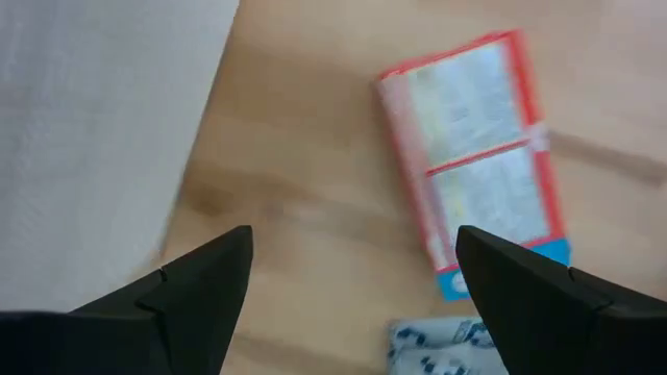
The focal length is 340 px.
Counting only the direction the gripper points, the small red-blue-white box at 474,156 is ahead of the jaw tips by 8 centimeters.
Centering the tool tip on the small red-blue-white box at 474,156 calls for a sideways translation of 7 centimeters to the right.
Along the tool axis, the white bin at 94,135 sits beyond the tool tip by 11 centimeters.
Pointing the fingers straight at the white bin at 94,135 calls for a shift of 16 centimeters to the left and 1 centimeter up.
